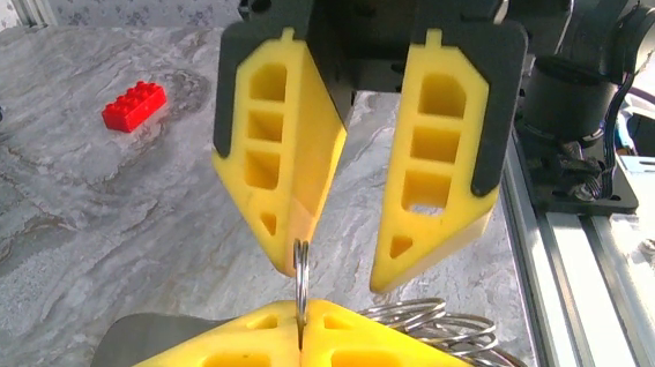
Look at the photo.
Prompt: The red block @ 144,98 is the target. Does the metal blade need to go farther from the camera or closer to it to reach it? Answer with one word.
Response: Farther

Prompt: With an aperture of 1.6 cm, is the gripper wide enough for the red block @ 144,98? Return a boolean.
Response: False

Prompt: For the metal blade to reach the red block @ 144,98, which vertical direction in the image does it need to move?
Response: Up

